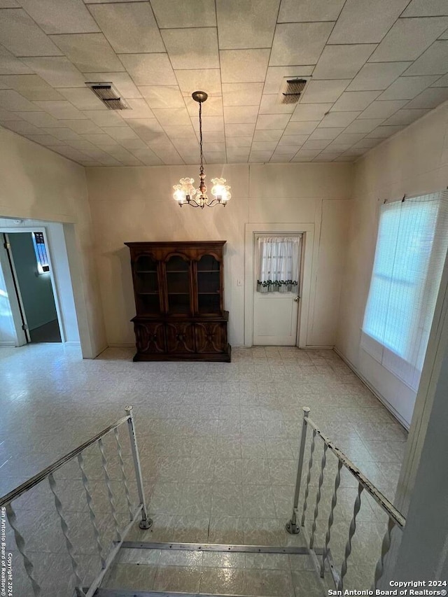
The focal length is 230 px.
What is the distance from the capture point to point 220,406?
273cm

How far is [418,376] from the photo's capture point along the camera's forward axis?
215 centimetres

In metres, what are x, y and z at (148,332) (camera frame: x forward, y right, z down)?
(3.77, -1.25, 0.56)

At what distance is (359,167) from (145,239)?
11.4ft

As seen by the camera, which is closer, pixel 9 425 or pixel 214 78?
pixel 214 78

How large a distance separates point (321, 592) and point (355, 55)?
3.23m

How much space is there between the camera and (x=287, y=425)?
7.97ft

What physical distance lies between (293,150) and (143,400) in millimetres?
3802

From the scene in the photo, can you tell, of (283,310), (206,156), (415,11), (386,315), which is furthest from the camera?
(283,310)

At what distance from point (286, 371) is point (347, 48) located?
3.34 m

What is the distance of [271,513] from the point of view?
1.65 meters

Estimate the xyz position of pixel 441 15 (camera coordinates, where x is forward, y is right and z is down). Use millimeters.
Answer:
(1244, 1180, -1536)

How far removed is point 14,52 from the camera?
58.0 inches

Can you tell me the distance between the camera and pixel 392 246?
258cm

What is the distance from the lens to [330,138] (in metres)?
2.73

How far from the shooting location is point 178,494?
5.81 ft

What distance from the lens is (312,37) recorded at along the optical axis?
1.38 meters

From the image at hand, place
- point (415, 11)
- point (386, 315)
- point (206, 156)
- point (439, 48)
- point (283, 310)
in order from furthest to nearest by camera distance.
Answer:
point (283, 310) → point (206, 156) → point (386, 315) → point (439, 48) → point (415, 11)

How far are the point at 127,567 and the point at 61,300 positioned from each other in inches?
158

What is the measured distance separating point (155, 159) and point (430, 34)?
3.04m

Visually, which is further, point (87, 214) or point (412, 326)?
point (87, 214)

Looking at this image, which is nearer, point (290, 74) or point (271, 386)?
point (290, 74)

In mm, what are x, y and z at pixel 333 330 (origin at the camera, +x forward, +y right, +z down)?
(4082, 1952, 574)
